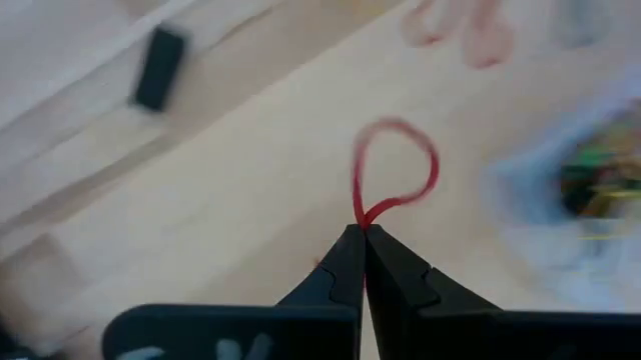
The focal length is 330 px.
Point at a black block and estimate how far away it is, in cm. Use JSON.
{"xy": [160, 68], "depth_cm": 22.4}
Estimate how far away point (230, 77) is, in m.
0.24
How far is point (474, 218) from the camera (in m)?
0.25
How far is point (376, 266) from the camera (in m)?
0.08
